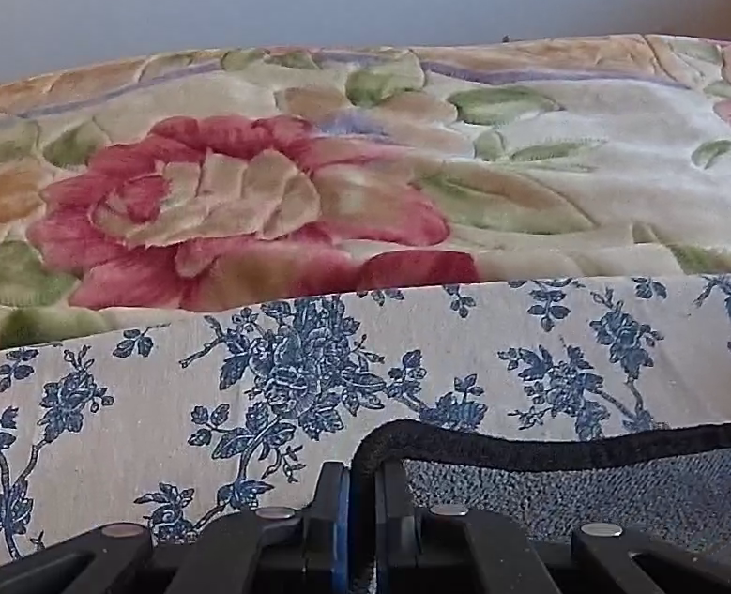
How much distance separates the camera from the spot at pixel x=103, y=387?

25.4 centimeters.

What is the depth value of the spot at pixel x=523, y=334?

28.2 centimeters.

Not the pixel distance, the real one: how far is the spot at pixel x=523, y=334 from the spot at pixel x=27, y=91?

55.4 centimeters.

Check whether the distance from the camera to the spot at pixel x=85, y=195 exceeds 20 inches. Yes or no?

No.

